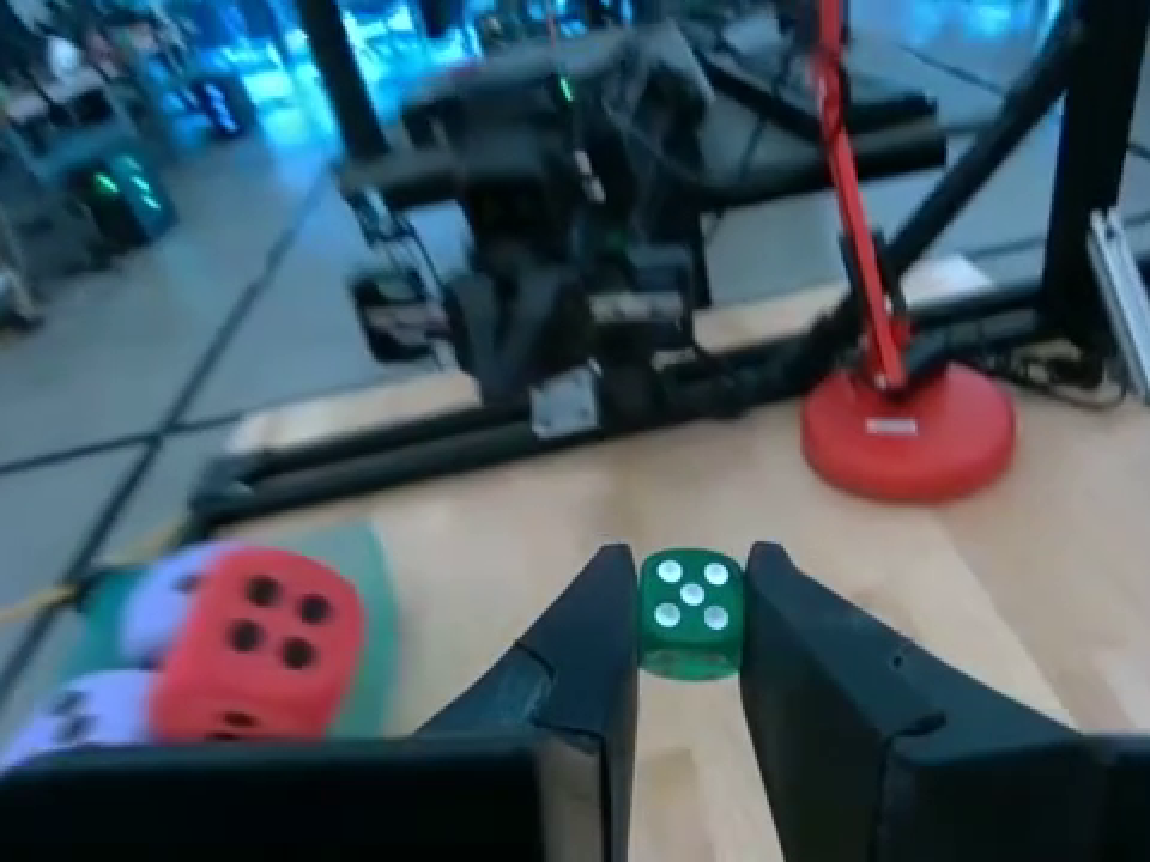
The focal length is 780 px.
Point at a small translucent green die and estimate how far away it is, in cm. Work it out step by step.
Pixel: (686, 606)
Endpoints: (692, 549), (692, 681)
Size in the image = 681 - 549 = 132 px
Physical size: about 1.7 cm
Distance from the camera = focal length * physical size / size in the image = 780 * 1.7 / 132 = 10.0 cm
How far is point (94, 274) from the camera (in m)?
3.748
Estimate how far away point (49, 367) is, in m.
2.963
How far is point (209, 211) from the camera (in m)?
4.242
